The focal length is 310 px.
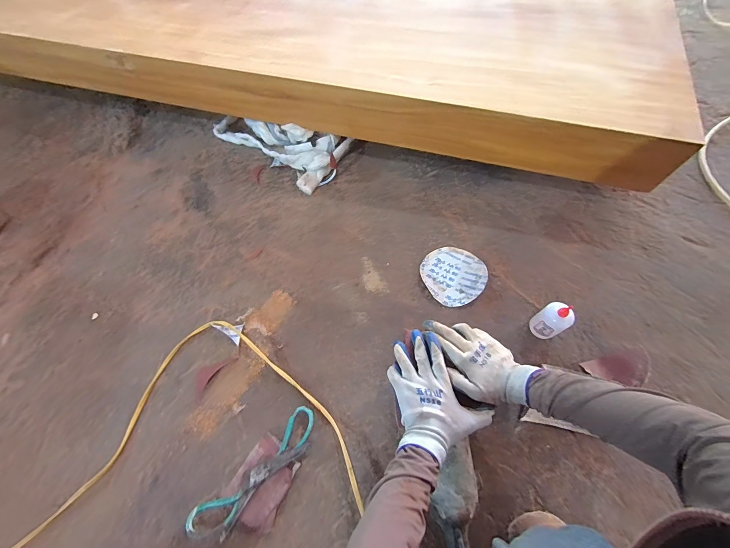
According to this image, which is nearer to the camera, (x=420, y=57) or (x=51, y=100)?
(x=420, y=57)

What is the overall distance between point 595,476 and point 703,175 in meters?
0.851

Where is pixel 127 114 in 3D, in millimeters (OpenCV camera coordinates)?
(-847, -567, 1101)

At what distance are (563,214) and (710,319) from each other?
0.364m

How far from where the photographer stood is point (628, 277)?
71.6 centimetres

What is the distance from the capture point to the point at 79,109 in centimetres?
108.9

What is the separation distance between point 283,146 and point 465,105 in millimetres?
532

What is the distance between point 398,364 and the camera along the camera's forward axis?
0.519 meters

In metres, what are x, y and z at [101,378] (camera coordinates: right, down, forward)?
(-0.575, 0.226, 0.675)

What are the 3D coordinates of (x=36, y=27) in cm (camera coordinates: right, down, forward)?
(-96.1, -72.0, 90.6)

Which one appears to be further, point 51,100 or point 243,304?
point 51,100

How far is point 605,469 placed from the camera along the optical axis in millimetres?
553

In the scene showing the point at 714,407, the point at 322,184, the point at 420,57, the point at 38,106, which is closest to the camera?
the point at 714,407

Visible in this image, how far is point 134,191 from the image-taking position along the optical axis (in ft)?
3.058

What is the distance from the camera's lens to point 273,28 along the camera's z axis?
88.5cm

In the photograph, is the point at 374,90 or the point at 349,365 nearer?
the point at 349,365

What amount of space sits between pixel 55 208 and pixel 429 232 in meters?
1.078

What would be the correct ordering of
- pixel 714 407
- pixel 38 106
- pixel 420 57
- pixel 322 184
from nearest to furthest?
pixel 714 407 → pixel 420 57 → pixel 322 184 → pixel 38 106

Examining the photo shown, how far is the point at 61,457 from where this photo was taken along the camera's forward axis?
60.8 centimetres

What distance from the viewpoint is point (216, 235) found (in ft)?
2.804

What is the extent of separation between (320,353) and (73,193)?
914 millimetres

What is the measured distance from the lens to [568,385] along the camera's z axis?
40.7 cm

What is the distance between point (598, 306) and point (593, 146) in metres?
0.363
